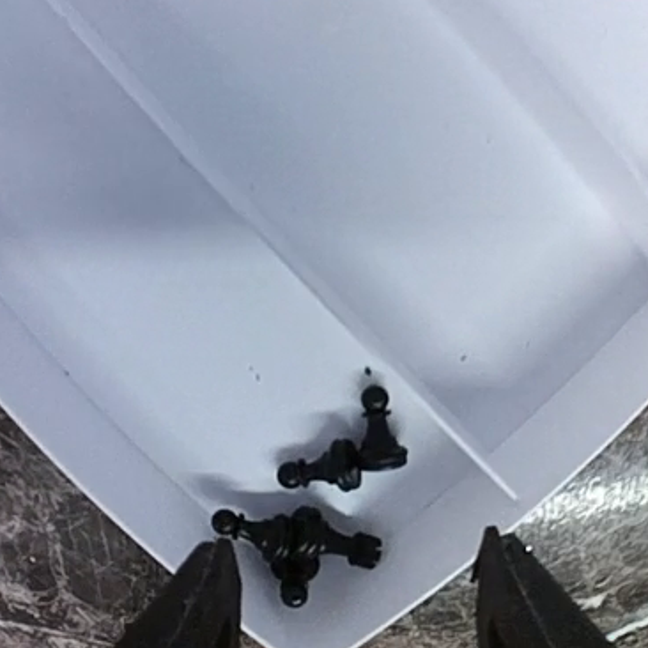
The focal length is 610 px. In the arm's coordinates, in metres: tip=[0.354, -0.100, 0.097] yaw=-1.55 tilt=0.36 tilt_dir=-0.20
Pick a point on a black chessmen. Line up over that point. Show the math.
Black chessmen: at (294, 542)
Spot straight below the gripper: (333, 409)
Gap right in the picture ~ -0.013 m
Gap up in the picture ~ -0.040 m
Picture right, in the arm's axes = (cos(yaw), sin(yaw)) = (cos(-1.55), sin(-1.55)) = (0.021, -1.000)
Picture up, in the arm's axes = (-sin(yaw), cos(yaw)) = (1.000, 0.021)
Move = gap right * picture right + gap up * picture up = -0.013 * (0.021, -1.000) + (-0.040) * (1.000, 0.021) = (-0.040, 0.012) m
New position = tip + move = (0.354, -0.100) + (-0.040, 0.012) = (0.314, -0.088) m
Length of the move = sqrt((-0.040)**2 + 0.012**2) = 0.042 m
Lined up to begin with (within 0.02 m)? 0.042 >= 0.02, so no
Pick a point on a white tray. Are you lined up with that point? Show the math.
White tray: at (215, 117)
Spot straight below the gripper: (333, 409)
Gap right in the picture ~ -0.031 m
Gap up in the picture ~ 0.085 m
Picture right, in the arm's axes = (cos(yaw), sin(yaw)) = (cos(-1.55), sin(-1.55)) = (0.021, -1.000)
Picture up, in the arm's axes = (-sin(yaw), cos(yaw)) = (1.000, 0.021)
Move = gap right * picture right + gap up * picture up = -0.031 * (0.021, -1.000) + 0.085 * (1.000, 0.021) = (0.084, 0.033) m
New position = tip + move = (0.354, -0.100) + (0.084, 0.033) = (0.438, -0.067) m
Length of the move = sqrt(0.084**2 + 0.033**2) = 0.090 m
Lined up (within 0.02 m)? 0.090 >= 0.02, so no
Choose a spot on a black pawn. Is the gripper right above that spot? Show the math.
Black pawn: at (381, 454)
Spot straight below the gripper: (333, 409)
Gap right in the picture ~ 0.014 m
Gap up in the picture ~ -0.014 m
Picture right, in the arm's axes = (cos(yaw), sin(yaw)) = (cos(-1.55), sin(-1.55)) = (0.021, -1.000)
Picture up, in the arm's axes = (-sin(yaw), cos(yaw)) = (1.000, 0.021)
Move = gap right * picture right + gap up * picture up = 0.014 * (0.021, -1.000) + (-0.014) * (1.000, 0.021) = (-0.014, -0.014) m
New position = tip + move = (0.354, -0.100) + (-0.014, -0.014) = (0.340, -0.114) m
Length of the move = sqrt((-0.014)**2 + (-0.014)**2) = 0.01980 m
Lined up (within 0.02 m)? 0.01980 < 0.02, so yes
